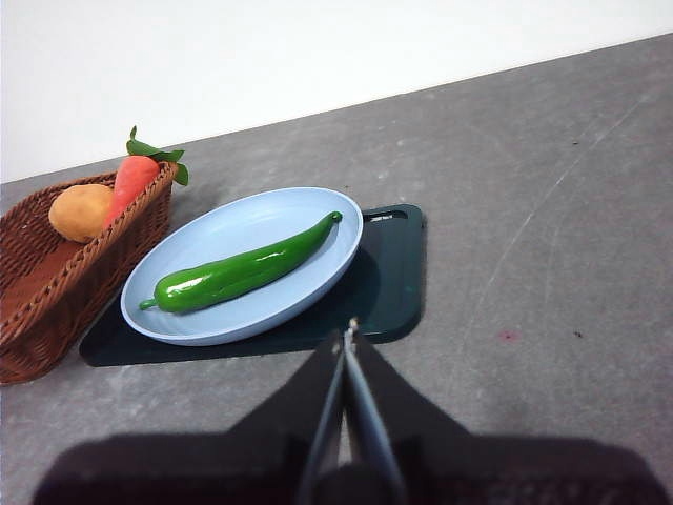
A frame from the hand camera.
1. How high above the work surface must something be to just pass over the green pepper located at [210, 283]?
It reaches 3.6 centimetres.
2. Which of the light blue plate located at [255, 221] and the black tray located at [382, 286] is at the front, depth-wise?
The black tray is in front.
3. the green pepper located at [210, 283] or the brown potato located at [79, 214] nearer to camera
The green pepper is in front.
